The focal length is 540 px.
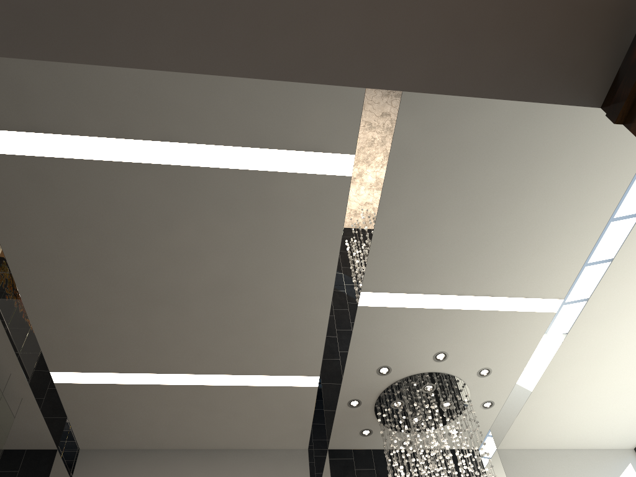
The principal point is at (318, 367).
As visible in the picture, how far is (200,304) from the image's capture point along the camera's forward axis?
5721mm

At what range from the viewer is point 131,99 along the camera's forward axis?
13.6ft

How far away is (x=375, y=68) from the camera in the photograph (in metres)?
1.21

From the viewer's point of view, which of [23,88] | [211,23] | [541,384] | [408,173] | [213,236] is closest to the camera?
[211,23]

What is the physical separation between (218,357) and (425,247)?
269cm

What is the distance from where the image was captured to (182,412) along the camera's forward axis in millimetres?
7046

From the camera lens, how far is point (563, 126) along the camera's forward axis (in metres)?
4.57

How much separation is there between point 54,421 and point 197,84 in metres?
4.79

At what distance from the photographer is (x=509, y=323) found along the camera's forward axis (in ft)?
20.6

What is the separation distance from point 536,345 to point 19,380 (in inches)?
247

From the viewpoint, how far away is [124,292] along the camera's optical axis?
5.53m

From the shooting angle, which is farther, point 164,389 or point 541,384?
point 541,384

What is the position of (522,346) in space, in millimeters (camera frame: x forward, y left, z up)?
(6581, -2507, 249)

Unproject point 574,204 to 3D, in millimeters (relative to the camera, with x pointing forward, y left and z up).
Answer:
(5135, -2463, 1564)

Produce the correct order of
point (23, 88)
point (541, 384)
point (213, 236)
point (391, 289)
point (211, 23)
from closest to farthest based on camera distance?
point (211, 23) < point (23, 88) < point (213, 236) < point (391, 289) < point (541, 384)

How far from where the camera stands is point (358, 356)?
21.3 feet

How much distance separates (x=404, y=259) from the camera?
548 cm

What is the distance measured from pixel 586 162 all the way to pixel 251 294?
11.2 ft

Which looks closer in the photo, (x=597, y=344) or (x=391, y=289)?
(x=391, y=289)

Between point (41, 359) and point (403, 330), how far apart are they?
4.18 metres

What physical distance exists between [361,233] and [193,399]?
3.13m

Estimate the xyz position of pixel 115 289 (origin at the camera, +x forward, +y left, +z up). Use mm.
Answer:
(5495, 2081, 801)

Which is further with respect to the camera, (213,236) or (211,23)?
(213,236)
